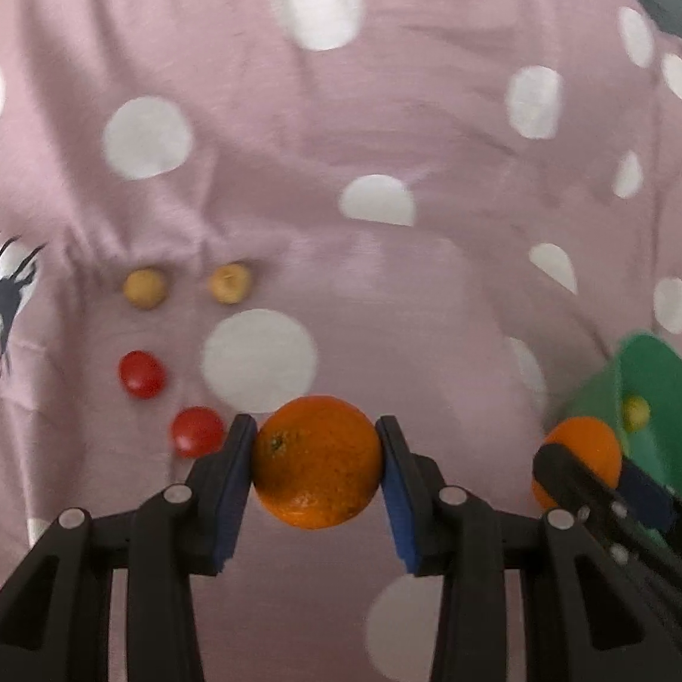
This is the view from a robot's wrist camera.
Of the round orange fruit at column 317, row 454 and the red tomato at column 197, row 432, which lies nearer to the camera?
[1] the round orange fruit
[2] the red tomato
[1] the round orange fruit
the depth at the pink dotted cloth?
[1] 19 cm
[2] 29 cm
[2] 29 cm
Is the round orange fruit at column 317, row 454's width bigger than 4.9 cm?
[1] No
[2] Yes
[1] No
Measure the straight-line distance from the red tomato at column 197, row 432 to the pink dotted cloth at column 466, row 171.
[1] 30 cm
[2] 14 cm
[3] 3 cm
[4] 6 cm
[1] 30 cm
